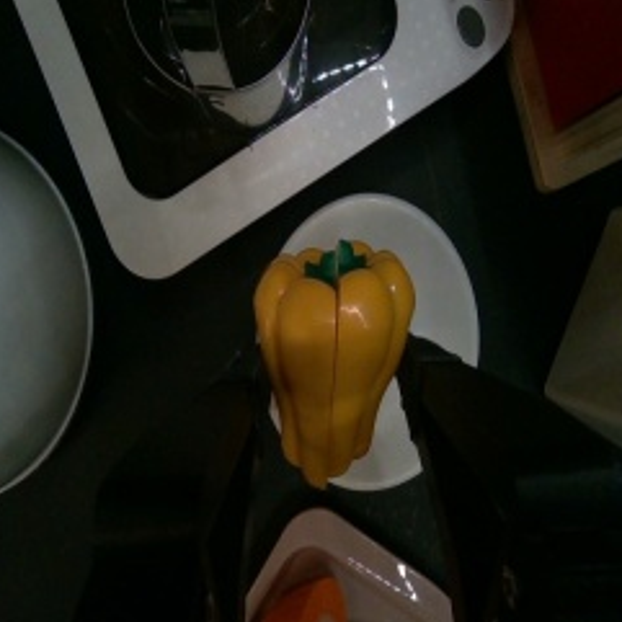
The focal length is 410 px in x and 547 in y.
Prompt: Straight-line distance, the plate near (x=434, y=277) to the surface at (x=437, y=37)? A rough figure will do.
Response: Between the plate near (x=434, y=277) and the surface at (x=437, y=37), the distance is 0.07 m.

Prompt: Work out how far the surface at (x=349, y=200) is from the surface at (x=597, y=285). A rough figure will do.
Response: The distance from the surface at (x=349, y=200) to the surface at (x=597, y=285) is 0.11 m.

Prompt: Are the camera and the plate near (x=434, y=277) less than 0.32 m apart? (Y/N)
Response: Y

Prompt: From the viewpoint of this shot, is the surface at (x=437, y=37) under 0.11 m away? (Y/N)
Response: N

